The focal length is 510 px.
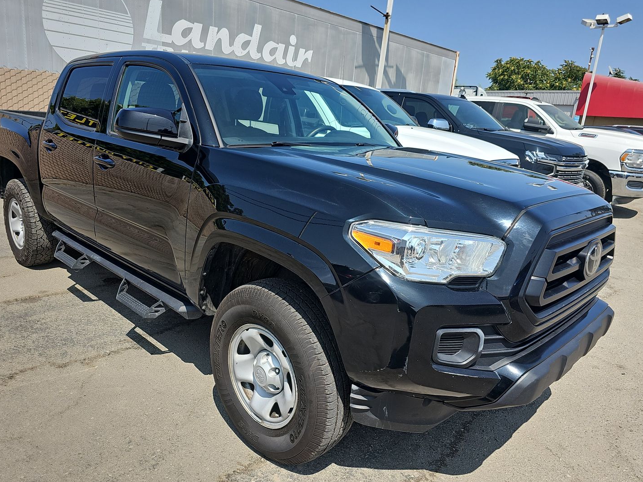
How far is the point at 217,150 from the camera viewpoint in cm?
262

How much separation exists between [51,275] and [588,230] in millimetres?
4547

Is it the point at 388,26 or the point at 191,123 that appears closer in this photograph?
the point at 191,123

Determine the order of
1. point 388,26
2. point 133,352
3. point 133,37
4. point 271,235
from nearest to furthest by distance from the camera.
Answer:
point 271,235, point 133,352, point 133,37, point 388,26

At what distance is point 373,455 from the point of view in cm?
259

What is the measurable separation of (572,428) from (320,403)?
1.68 meters

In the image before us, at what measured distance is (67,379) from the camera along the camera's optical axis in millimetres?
3063

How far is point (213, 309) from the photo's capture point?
9.15 feet

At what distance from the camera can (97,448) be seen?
245 centimetres

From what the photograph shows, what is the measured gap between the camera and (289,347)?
2183mm

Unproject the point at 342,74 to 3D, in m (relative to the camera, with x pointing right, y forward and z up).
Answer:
(0.62, 15.14, 4.88)

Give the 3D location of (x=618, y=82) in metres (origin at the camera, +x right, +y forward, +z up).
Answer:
(17.27, 30.31, 9.21)

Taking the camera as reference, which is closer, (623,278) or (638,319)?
(638,319)

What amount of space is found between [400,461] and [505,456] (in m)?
0.56

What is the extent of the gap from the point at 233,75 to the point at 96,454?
2237mm

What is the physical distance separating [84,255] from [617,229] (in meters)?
8.51

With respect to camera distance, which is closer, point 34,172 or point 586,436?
point 586,436

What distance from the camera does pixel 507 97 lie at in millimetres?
9947

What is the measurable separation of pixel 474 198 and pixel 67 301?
3.55m

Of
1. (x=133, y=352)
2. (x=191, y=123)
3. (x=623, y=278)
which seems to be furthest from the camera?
(x=623, y=278)

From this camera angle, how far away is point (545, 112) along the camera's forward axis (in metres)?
9.81

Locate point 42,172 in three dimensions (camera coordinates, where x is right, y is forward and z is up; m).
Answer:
(-2.33, 4.21, 0.57)

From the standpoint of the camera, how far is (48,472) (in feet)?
7.44
